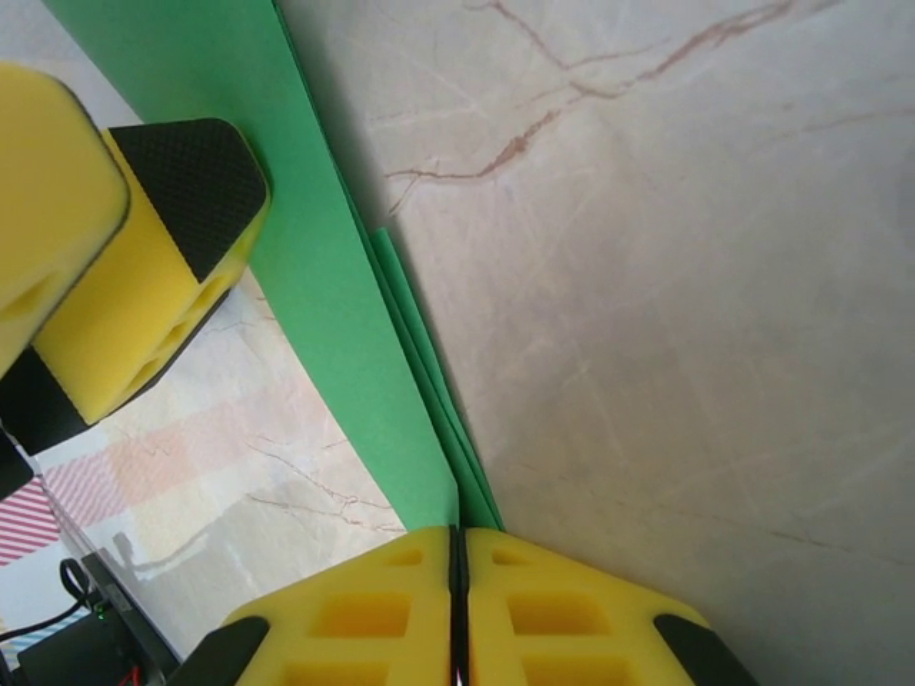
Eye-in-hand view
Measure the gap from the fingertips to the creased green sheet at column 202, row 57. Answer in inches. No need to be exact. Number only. 4
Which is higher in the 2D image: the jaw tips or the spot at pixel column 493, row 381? the spot at pixel column 493, row 381
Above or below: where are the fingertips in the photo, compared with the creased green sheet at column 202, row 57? below
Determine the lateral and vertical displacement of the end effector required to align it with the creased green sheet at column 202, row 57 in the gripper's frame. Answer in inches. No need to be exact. 2 to the left / 3 up
